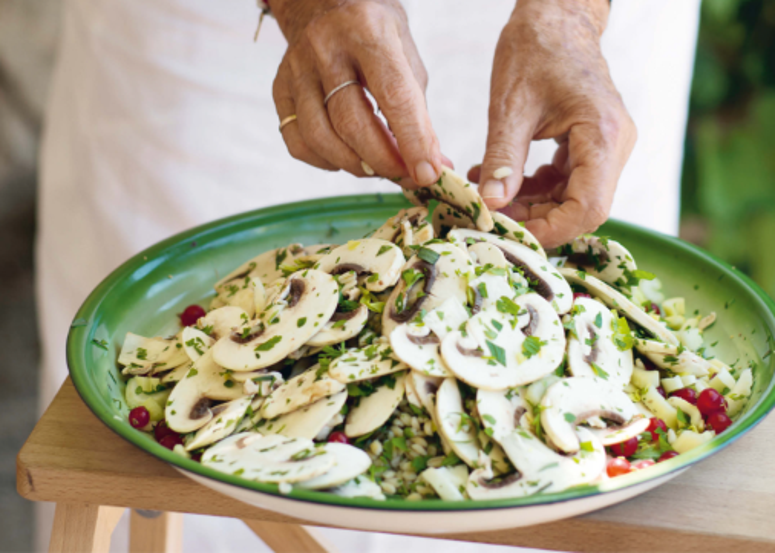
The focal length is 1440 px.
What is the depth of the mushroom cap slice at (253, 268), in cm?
71.2
